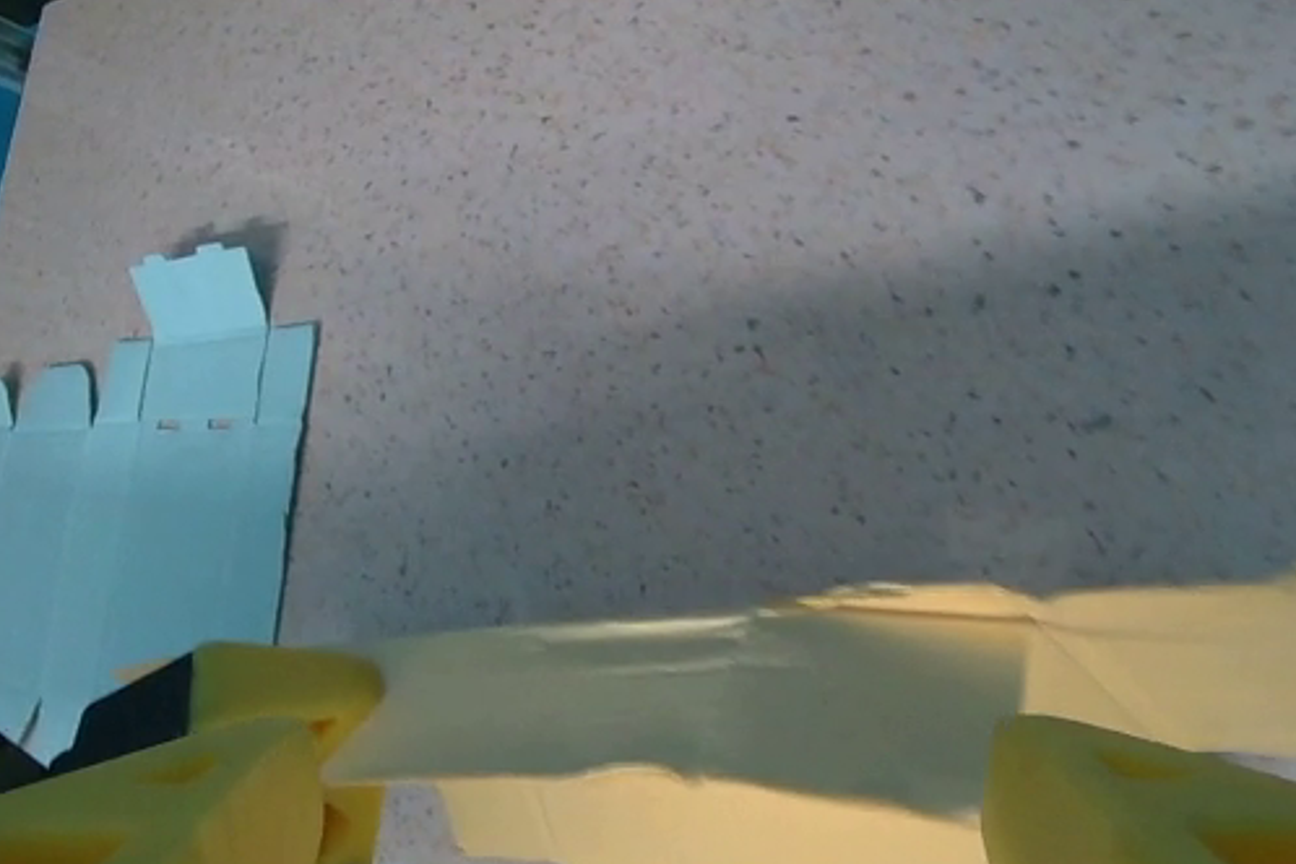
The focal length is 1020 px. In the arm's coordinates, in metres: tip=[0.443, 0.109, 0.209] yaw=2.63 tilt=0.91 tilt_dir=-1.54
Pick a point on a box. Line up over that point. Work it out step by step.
Box: at (839, 703)
Where the gripper would land: (910, 736)
Offset right in the image ≈ -0.012 m
Offset up in the image ≈ 0.005 m
Image right, in the arm's axes = (cos(yaw), sin(yaw)) = (cos(2.63), sin(2.63)) = (-0.872, 0.490)
Image up, in the arm's axes = (-sin(yaw), cos(yaw)) = (-0.490, -0.872)
Move = offset right × image right + offset up × image up = -0.012 × (-0.872, 0.490) + 0.005 × (-0.490, -0.872) = (0.008, -0.010) m
Target = tip + move = (0.443, 0.109) + (0.008, -0.010) = (0.451, 0.099) m
Length of the move = √(0.008² + (-0.010)²) = 0.013 m
Lined up before the move (within 0.02 m)? 0.013 < 0.02, so yes
